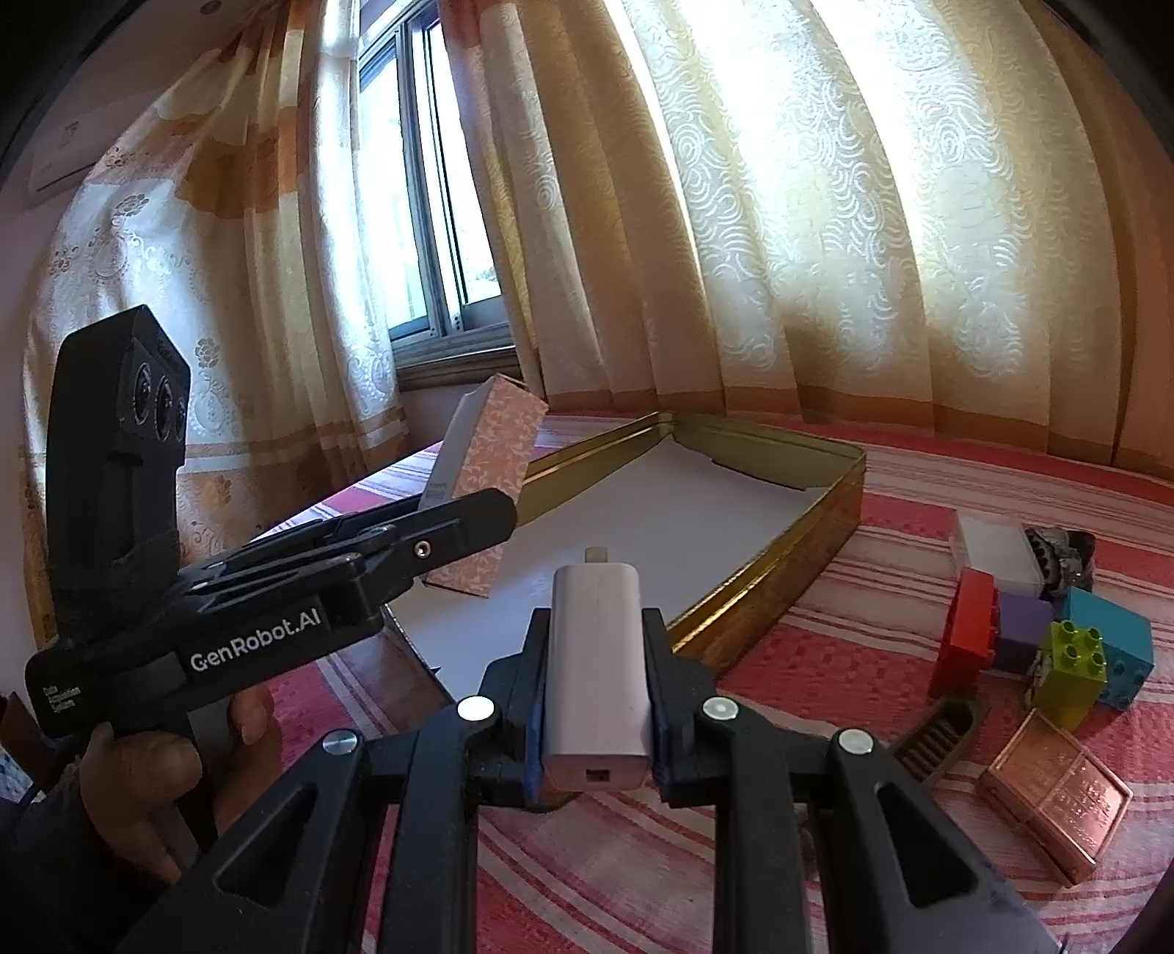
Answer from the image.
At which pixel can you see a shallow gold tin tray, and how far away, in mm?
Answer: (777,565), 190 millimetres
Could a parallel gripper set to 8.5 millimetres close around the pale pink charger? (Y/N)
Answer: N.
